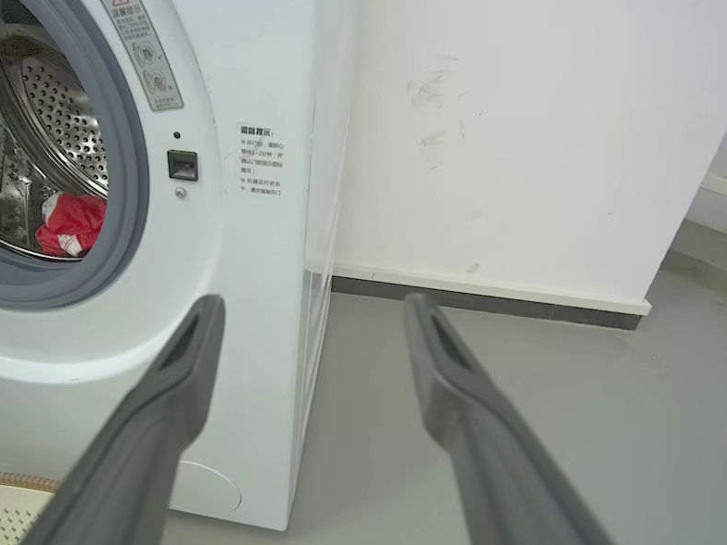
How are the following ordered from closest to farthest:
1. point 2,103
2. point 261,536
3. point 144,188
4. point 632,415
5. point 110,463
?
1. point 110,463
2. point 144,188
3. point 261,536
4. point 2,103
5. point 632,415

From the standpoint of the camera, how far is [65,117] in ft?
2.369

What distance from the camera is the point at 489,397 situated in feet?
0.276

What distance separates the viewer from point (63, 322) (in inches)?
16.70

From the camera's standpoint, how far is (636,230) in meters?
0.971

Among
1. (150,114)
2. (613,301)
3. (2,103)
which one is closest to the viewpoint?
(150,114)

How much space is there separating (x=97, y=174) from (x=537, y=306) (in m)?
0.932

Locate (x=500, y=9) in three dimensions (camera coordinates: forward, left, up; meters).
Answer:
(0.790, -0.225, 0.437)

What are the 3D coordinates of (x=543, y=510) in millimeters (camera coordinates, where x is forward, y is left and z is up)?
(66, -25, -33)

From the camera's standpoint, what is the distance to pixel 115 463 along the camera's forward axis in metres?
0.064

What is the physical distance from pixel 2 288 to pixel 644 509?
869 millimetres

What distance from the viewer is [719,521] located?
0.679 metres

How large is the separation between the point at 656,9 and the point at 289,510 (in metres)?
0.940

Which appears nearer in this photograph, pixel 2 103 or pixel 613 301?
pixel 2 103

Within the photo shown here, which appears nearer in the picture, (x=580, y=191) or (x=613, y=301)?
(x=580, y=191)

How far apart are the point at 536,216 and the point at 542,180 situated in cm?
7.4

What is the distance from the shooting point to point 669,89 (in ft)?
2.773

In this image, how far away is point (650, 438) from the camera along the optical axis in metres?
0.804

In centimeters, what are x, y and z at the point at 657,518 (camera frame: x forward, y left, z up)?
(67.3, -41.4, -34.8)

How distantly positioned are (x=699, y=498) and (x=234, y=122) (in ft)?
2.748

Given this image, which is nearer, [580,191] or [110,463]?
[110,463]

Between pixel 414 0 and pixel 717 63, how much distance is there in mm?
523

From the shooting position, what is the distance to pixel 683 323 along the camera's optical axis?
3.696ft
